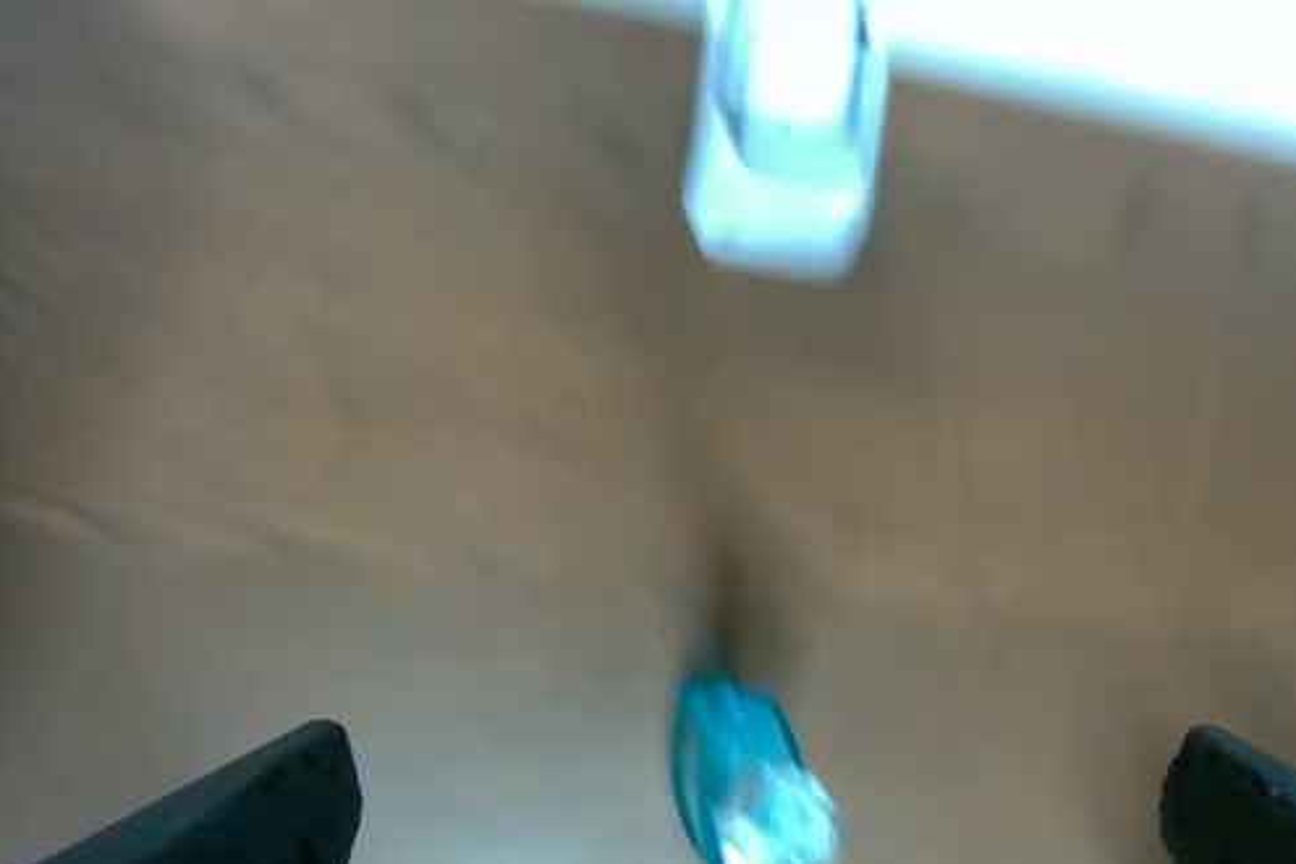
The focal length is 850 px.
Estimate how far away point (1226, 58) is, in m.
0.518
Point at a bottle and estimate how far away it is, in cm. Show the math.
Pixel: (792, 79)
Opposite edges: (695, 122), (879, 145)
Span in pixels = √((879 − 695)² + (145 − 122)²) = 185 px
True span ≈ 9.5 cm
Depth = focal length × true span ÷ span in pixels = 850 × 9.5 ÷ 185 = 43.6 cm
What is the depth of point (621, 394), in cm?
44.9
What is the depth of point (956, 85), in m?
0.536
